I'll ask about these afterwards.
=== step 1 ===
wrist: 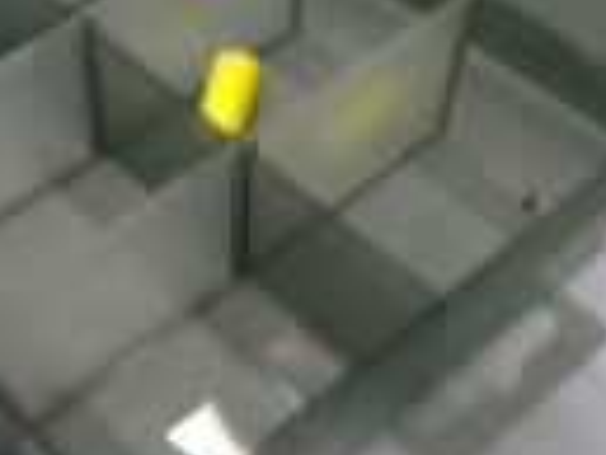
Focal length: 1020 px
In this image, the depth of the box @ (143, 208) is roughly eighteen centimetres.
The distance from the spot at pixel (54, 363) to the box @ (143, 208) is three centimetres.
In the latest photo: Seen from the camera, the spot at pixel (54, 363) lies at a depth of nineteen centimetres.
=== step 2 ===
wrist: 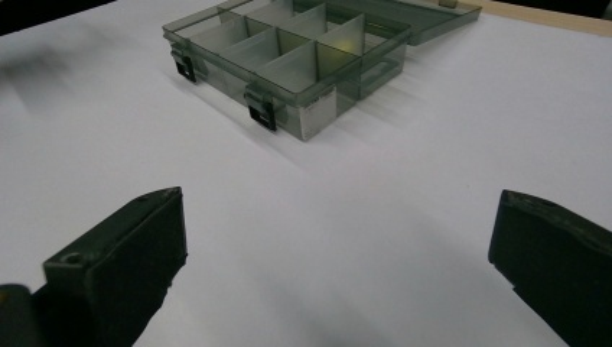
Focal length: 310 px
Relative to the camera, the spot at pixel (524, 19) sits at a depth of thirty-three centimetres.
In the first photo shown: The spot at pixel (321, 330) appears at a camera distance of twenty-one centimetres.
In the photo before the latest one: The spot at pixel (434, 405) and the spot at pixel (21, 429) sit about seven centimetres from each other.
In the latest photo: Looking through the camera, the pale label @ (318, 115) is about twenty-two centimetres away.
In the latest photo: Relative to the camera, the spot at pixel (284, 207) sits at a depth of nineteen centimetres.
